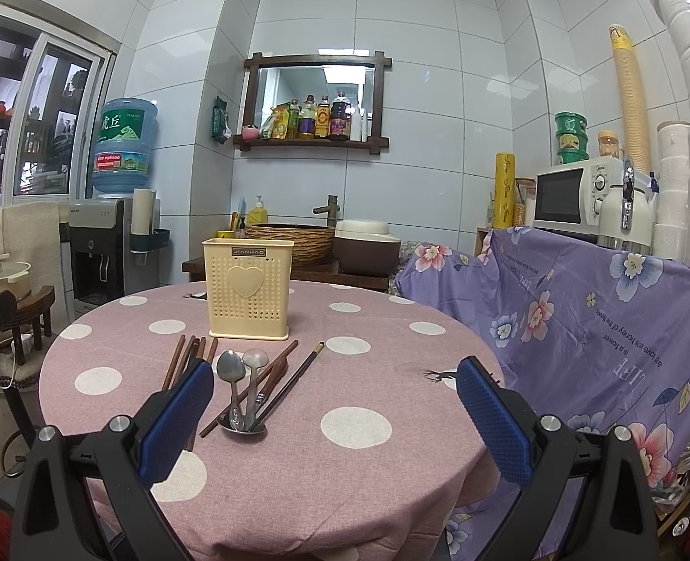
**Find the depth of pixel (198, 55).**
94.3 centimeters

**Find the depth of the cream perforated utensil holder at (249, 290).**
45.4 centimeters

**Find the depth of the desk at (285, 472).**
21.3 centimeters

**Find the depth of pixel (453, 181).**
141.8 centimeters

